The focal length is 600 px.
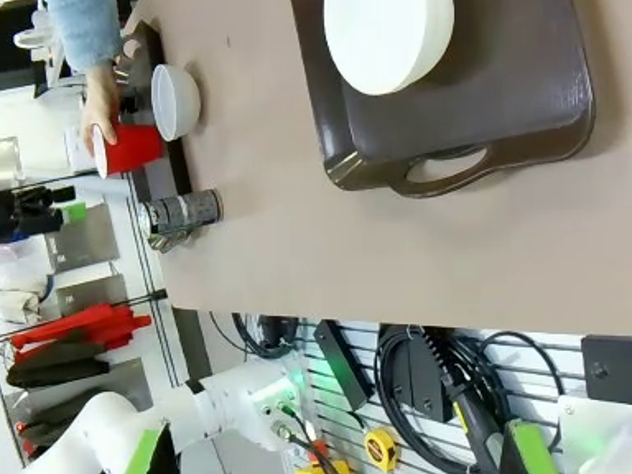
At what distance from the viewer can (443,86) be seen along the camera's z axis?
0.421 metres

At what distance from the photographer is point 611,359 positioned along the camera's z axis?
49.2cm

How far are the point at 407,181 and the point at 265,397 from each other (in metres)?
0.739

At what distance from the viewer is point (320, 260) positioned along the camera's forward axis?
64.2cm

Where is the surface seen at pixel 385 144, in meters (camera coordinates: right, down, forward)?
(0.058, -0.078, 0.494)

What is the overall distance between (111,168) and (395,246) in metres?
0.640

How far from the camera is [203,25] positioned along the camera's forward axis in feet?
2.569

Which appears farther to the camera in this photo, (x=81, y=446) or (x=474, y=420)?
(x=81, y=446)

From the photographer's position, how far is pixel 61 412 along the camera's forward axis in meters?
4.004

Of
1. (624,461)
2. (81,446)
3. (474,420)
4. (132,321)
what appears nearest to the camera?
(624,461)

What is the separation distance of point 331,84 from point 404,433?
1.691 ft

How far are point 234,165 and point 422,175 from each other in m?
0.382

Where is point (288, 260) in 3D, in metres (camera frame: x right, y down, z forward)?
(-0.032, 0.028, 0.706)

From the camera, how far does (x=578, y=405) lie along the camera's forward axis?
540mm

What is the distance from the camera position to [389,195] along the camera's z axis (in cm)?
51.2

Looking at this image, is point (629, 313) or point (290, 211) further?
point (290, 211)

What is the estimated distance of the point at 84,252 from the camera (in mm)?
4319

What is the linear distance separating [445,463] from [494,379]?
0.175 m

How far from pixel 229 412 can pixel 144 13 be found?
29.37 inches

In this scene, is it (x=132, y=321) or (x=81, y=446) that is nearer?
(x=81, y=446)

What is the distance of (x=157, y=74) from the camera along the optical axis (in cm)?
84.6

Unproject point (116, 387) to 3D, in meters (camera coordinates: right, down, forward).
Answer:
(-1.559, 1.152, 4.363)

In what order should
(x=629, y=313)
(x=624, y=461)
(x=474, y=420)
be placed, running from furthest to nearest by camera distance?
1. (x=474, y=420)
2. (x=624, y=461)
3. (x=629, y=313)
